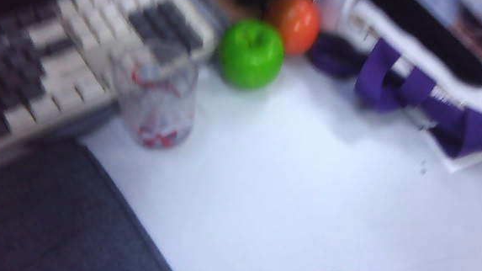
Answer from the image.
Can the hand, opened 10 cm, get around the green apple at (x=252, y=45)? Yes.
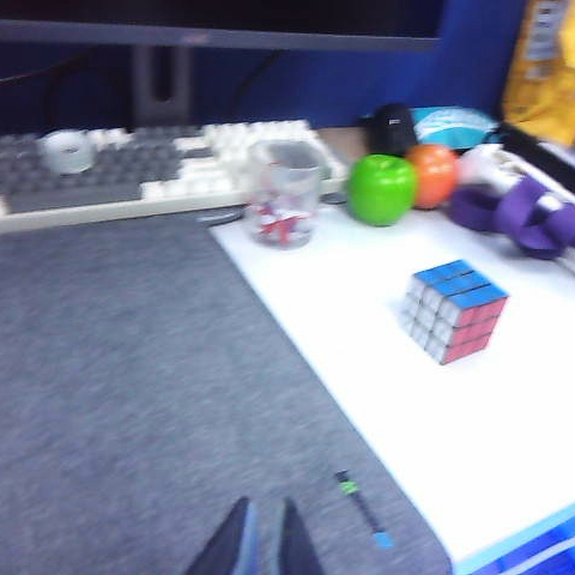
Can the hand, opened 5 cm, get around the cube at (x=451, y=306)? No.
